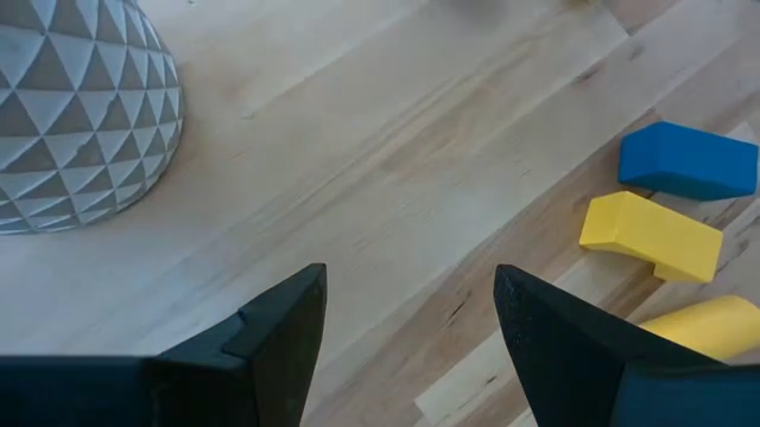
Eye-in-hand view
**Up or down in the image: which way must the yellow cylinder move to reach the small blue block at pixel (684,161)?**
up

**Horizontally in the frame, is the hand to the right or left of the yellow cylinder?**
left

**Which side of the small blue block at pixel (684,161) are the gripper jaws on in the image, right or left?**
left

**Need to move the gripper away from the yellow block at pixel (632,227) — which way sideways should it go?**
left

